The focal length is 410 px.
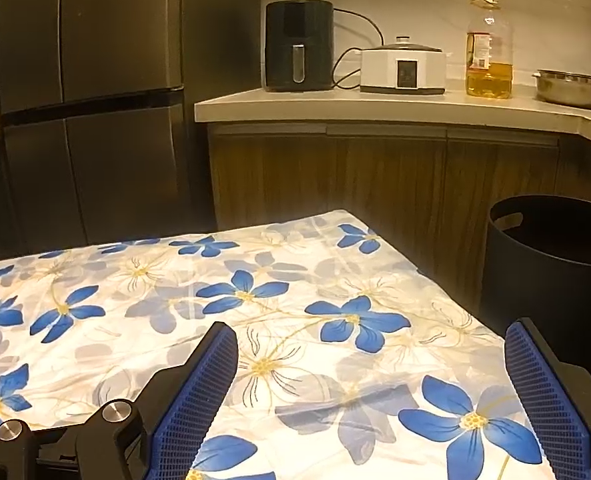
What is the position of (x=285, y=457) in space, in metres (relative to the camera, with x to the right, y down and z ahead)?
(-0.012, 0.149, 0.258)

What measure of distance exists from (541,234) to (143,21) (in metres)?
0.937

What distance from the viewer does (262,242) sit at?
1.980 ft

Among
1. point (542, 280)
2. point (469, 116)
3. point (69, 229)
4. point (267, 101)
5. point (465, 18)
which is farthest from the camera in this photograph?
point (465, 18)

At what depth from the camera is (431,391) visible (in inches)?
11.79

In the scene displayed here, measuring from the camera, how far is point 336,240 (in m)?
0.604

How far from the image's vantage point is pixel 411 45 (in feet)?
3.656

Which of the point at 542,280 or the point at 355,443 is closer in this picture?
the point at 355,443

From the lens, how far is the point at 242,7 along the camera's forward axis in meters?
1.215

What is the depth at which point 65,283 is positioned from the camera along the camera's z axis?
473mm

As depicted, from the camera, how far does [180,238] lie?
0.626m

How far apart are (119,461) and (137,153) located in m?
1.009

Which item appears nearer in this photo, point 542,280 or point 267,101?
point 542,280

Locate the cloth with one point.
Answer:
[305, 387]

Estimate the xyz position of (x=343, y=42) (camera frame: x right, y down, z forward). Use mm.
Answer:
(152, -711, 1360)

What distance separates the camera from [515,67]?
4.108ft

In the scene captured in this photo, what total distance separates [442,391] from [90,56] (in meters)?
1.057

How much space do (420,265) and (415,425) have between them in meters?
0.833
